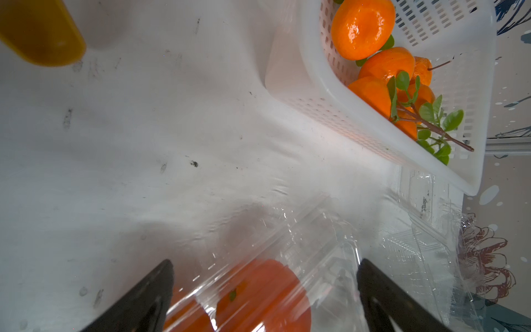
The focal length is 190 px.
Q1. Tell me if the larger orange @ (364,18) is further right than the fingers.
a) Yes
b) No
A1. a

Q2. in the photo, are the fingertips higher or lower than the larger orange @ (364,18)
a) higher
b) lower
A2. b

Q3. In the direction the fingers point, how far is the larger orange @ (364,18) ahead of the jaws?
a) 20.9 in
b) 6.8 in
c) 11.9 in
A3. b

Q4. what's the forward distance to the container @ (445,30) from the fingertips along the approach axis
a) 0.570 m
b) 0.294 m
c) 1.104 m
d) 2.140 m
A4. b

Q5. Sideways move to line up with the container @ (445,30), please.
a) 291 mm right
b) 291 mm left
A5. a

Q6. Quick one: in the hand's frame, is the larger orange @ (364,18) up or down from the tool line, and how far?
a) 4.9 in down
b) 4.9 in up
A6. b

